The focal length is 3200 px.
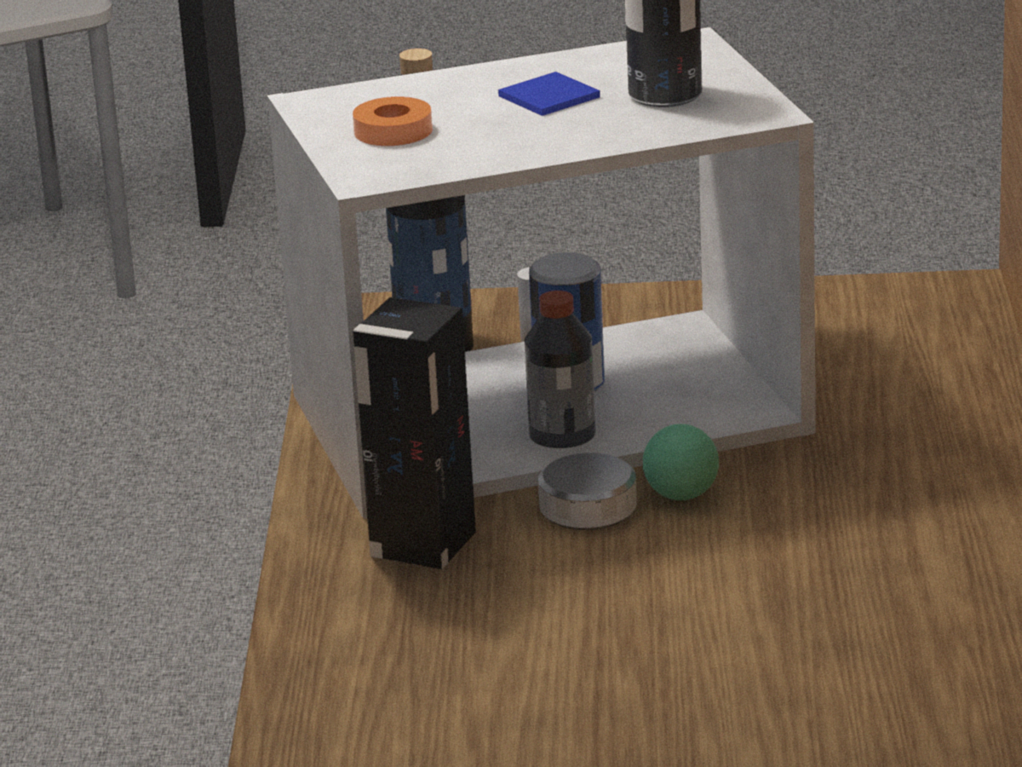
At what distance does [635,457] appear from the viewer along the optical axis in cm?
285.5

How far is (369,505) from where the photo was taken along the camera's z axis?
2712mm

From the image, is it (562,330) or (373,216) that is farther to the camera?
(373,216)

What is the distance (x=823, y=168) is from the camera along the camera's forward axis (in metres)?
5.129

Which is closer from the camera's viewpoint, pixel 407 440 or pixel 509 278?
pixel 407 440

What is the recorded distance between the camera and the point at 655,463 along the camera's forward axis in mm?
2768

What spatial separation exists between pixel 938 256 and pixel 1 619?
5.245 ft

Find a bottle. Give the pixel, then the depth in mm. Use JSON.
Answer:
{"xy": [559, 376], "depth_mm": 2836}

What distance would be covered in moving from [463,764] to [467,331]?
0.722 metres

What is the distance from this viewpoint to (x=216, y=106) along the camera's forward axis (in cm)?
499.9

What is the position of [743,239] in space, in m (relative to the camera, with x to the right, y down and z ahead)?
(0.216, -0.134, 2.957)

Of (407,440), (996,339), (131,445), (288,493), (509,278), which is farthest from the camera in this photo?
(509,278)

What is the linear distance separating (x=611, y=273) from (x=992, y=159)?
72.7 centimetres

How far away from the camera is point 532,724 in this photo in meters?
2.486

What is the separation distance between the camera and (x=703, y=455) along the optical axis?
276.5cm

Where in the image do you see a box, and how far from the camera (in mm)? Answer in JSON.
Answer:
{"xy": [415, 431], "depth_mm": 2658}

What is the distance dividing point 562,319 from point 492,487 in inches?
6.36

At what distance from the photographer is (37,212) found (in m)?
5.122

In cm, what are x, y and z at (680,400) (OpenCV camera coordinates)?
(15.6, 1.6, 294.1)
